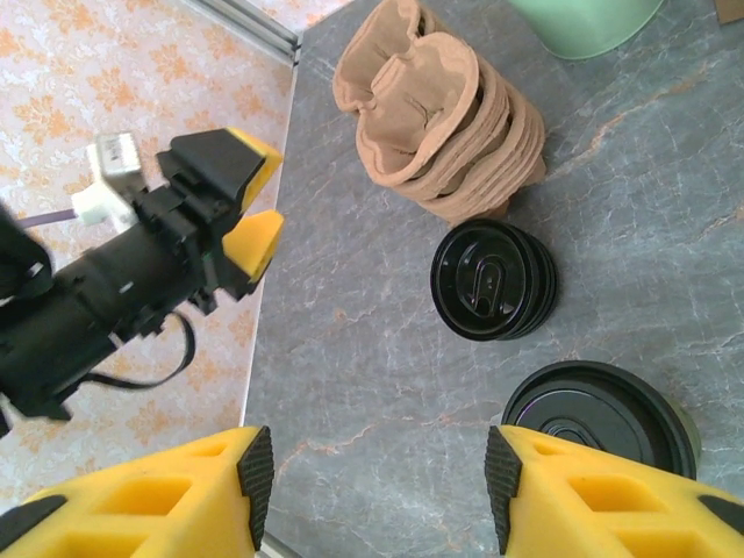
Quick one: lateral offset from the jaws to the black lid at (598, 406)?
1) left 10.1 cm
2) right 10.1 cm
2

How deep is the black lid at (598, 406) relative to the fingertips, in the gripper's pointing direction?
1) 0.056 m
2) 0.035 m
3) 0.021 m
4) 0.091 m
4

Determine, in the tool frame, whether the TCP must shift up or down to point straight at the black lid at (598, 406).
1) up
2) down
2

